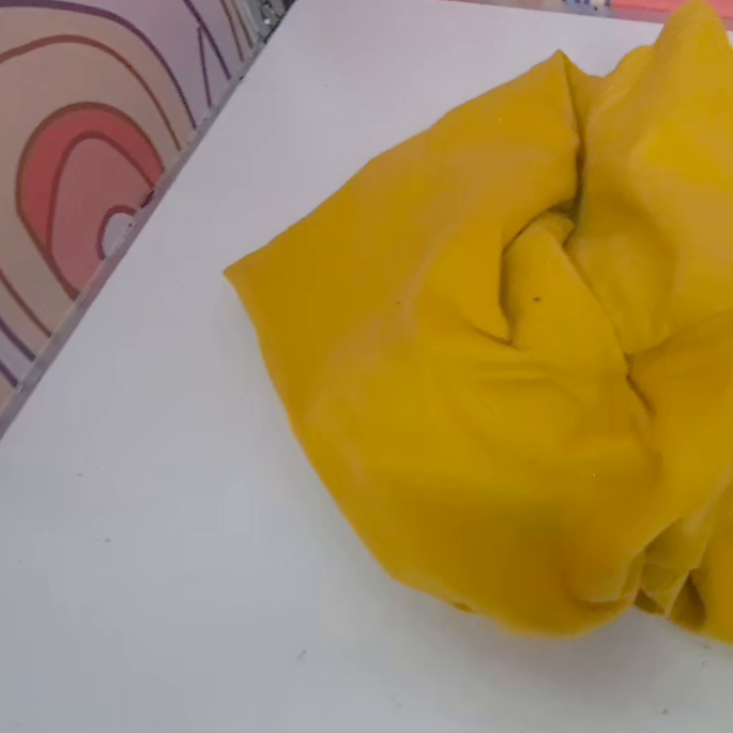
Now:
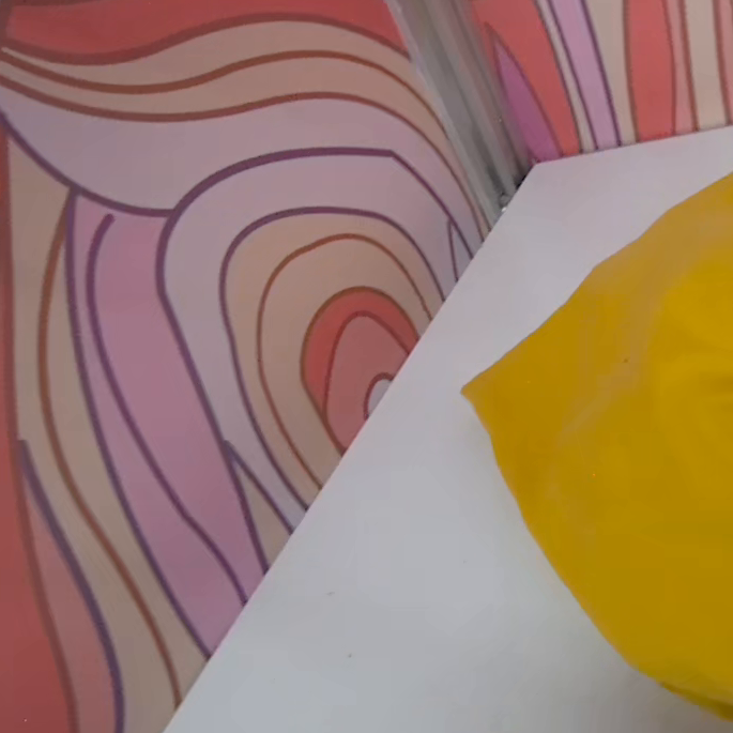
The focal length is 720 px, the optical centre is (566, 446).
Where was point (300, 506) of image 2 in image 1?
[26, 358]
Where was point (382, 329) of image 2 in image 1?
[119, 154]
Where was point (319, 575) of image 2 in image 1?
[64, 453]
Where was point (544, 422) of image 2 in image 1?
[314, 331]
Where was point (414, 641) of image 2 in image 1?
[178, 529]
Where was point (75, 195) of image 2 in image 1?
out of view
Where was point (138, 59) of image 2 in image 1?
out of view
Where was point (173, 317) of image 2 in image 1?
out of view
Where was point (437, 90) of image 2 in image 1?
out of view
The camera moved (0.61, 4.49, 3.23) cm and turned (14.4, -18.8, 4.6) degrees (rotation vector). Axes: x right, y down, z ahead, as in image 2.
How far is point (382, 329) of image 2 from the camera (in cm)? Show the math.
Match in image 1: (119, 154)
Lens distortion: small, but non-square pixels can throw off triangulation
Depth by eye ≈ 46.2 cm
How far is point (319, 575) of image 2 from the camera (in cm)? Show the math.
Match in image 1: (64, 453)
Lens distortion: small, but non-square pixels can throw off triangulation
Depth by eye ≈ 30.3 cm
